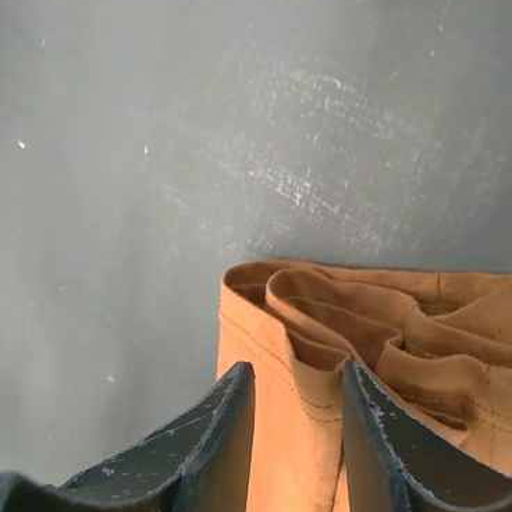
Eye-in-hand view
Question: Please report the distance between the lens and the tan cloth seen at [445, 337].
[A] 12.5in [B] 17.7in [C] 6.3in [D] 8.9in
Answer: [C]

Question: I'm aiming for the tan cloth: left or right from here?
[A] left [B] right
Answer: [B]

